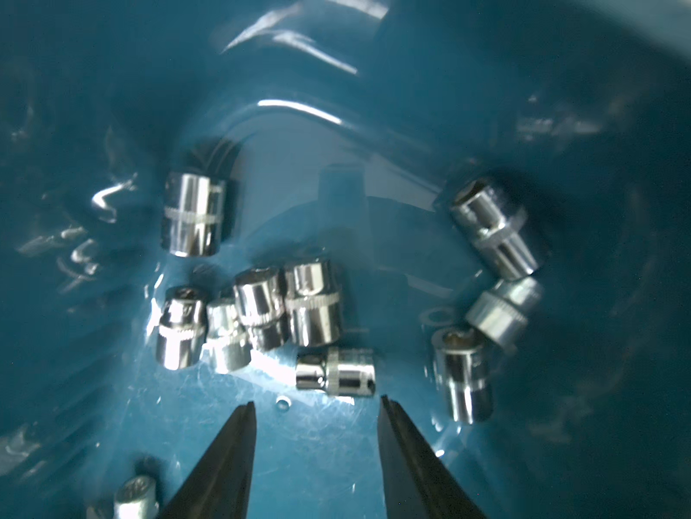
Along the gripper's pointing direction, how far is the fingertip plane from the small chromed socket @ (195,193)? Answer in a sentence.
The small chromed socket @ (195,193) lies ahead of the gripper tips, along the gripper axis, by 2.9 centimeters.
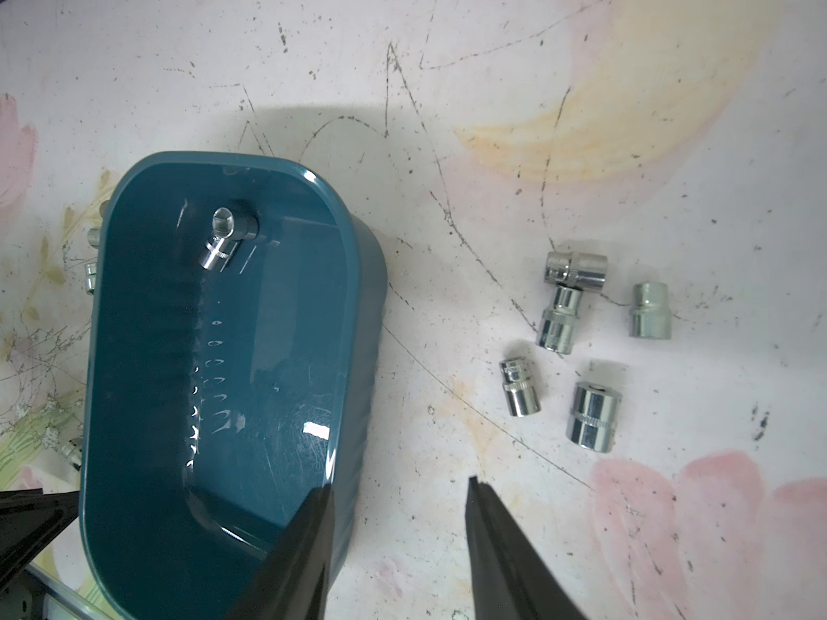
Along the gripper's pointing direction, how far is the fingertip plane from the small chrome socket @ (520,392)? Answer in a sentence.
The small chrome socket @ (520,392) lies ahead of the gripper tips, along the gripper axis, by 7.5 centimeters.
